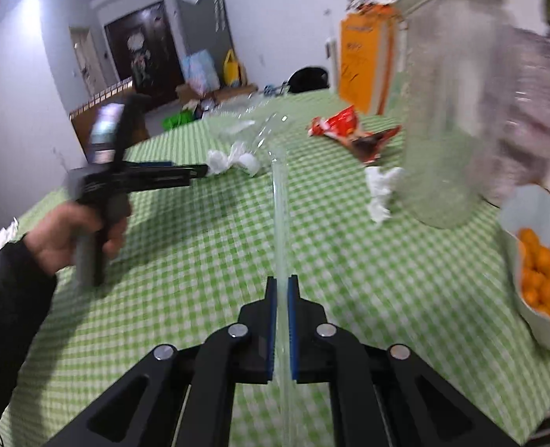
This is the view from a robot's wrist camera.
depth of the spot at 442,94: 140 mm
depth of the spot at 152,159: 444 mm
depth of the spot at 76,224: 176 mm
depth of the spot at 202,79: 2098 mm
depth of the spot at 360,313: 178 mm
